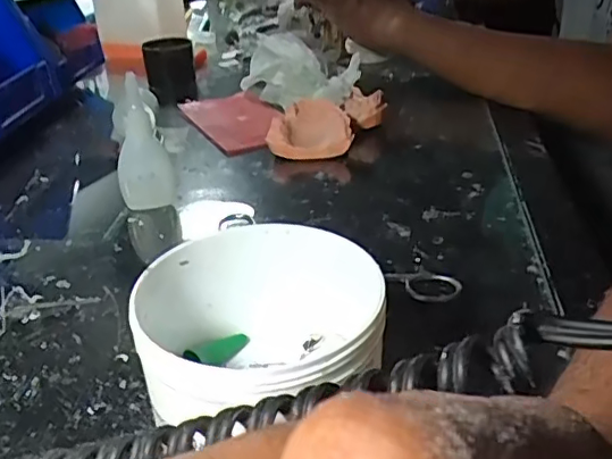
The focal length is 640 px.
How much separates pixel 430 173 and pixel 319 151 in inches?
3.28

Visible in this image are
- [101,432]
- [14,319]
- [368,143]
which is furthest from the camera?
[368,143]

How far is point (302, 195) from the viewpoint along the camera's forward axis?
42.6 cm

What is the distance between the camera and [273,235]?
10.78 inches

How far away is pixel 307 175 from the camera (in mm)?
454

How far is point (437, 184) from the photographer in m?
0.439

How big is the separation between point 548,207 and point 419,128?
0.168m

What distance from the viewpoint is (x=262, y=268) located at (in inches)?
11.09

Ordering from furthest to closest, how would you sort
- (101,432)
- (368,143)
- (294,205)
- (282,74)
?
(282,74)
(368,143)
(294,205)
(101,432)

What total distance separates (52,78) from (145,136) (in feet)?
0.658

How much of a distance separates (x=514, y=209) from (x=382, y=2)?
306 mm

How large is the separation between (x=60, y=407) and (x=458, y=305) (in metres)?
0.189

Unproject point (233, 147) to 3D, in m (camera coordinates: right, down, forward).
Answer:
(-0.058, -0.066, 0.510)

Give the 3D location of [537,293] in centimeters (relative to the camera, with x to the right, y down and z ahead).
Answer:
(11.9, 3.3, 32.7)

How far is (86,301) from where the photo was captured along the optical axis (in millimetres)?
331

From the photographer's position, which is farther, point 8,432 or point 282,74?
point 282,74

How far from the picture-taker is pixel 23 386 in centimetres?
27.9

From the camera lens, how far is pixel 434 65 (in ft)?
2.060

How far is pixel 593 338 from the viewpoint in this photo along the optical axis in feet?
0.380

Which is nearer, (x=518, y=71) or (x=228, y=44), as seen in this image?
(x=518, y=71)

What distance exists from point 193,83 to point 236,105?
0.271 ft

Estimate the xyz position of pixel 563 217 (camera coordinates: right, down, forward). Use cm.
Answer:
(16.0, -0.7, 39.5)

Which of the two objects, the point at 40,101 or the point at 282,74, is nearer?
the point at 40,101
